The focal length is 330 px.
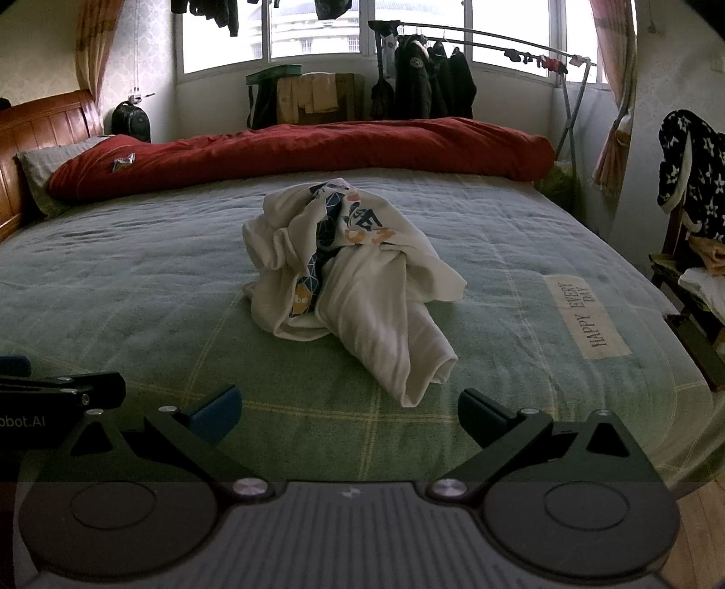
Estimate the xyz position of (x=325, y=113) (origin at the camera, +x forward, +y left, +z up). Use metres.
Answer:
(1.793, 0.152, 1.234)

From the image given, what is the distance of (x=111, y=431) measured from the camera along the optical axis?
7.0 cm

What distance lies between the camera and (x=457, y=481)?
0.062 metres

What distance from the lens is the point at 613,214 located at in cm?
154.6

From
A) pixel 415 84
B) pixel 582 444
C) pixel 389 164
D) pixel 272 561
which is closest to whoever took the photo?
pixel 272 561

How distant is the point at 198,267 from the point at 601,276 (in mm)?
577

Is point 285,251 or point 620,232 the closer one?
point 285,251

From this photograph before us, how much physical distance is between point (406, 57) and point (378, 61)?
465mm

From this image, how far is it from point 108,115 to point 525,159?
2.228 metres

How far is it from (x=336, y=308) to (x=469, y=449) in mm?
148

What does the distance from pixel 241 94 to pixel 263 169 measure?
75.87 inches

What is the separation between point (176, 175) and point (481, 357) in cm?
96.2

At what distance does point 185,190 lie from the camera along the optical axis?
79.8cm

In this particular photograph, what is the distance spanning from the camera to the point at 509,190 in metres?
0.753

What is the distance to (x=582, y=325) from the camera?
0.314 metres

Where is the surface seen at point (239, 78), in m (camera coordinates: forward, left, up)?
(2.065, 0.868, 1.864)

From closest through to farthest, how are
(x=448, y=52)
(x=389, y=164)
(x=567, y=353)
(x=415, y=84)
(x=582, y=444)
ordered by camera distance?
1. (x=582, y=444)
2. (x=567, y=353)
3. (x=389, y=164)
4. (x=415, y=84)
5. (x=448, y=52)

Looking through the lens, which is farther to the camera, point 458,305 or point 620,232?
point 620,232

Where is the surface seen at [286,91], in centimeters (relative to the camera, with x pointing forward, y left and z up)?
(169.9, 38.7, 136.0)

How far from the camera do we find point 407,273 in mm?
311

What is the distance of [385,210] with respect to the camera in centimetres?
29.4

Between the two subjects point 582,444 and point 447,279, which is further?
point 447,279

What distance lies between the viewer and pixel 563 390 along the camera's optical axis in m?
0.248
